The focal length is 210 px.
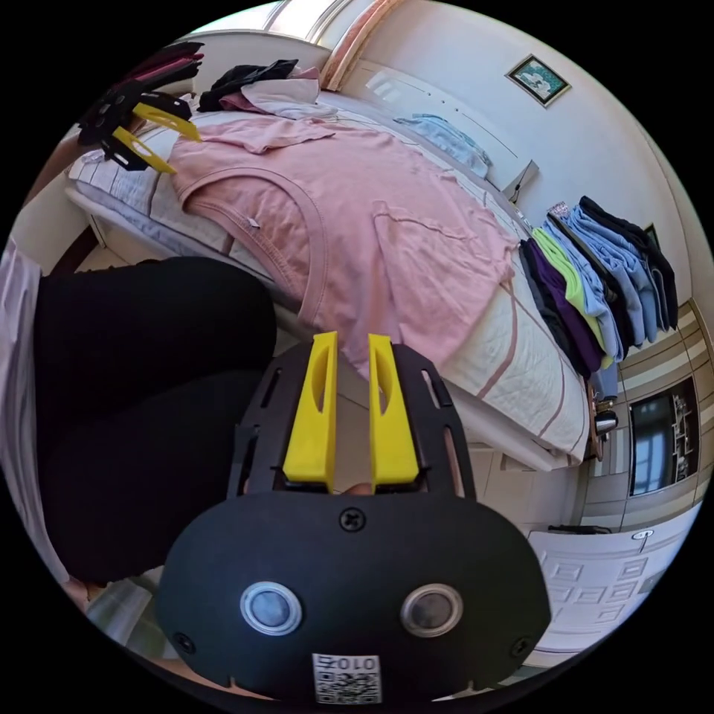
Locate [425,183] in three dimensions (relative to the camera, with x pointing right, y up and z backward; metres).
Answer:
(0.132, 0.353, -0.302)

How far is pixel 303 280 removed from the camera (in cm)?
20.1

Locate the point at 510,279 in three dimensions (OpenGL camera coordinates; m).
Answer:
(0.265, 0.148, -0.286)

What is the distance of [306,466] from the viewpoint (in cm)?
6.1

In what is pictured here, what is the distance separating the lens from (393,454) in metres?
0.066

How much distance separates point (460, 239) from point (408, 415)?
274 mm

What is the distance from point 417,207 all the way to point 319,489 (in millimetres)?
306

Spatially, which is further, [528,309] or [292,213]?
[528,309]

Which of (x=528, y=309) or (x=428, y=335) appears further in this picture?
(x=528, y=309)

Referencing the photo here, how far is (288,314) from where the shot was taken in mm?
242

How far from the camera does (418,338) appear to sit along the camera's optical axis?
19.0cm

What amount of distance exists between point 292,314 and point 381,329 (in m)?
0.114

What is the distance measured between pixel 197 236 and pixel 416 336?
28.2 centimetres

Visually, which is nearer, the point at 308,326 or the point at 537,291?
the point at 308,326

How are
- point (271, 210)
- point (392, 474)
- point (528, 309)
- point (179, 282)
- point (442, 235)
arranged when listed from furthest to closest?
point (528, 309)
point (442, 235)
point (271, 210)
point (179, 282)
point (392, 474)

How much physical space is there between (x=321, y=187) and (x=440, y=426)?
240 millimetres

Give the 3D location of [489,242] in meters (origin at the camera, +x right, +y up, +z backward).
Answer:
(0.257, 0.239, -0.316)

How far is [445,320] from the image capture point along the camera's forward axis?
19.1 cm

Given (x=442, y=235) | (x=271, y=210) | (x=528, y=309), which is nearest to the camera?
(x=271, y=210)

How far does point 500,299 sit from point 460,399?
0.503ft

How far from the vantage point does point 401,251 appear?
18.4cm

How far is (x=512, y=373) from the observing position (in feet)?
0.766

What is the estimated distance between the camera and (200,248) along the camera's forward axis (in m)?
0.187
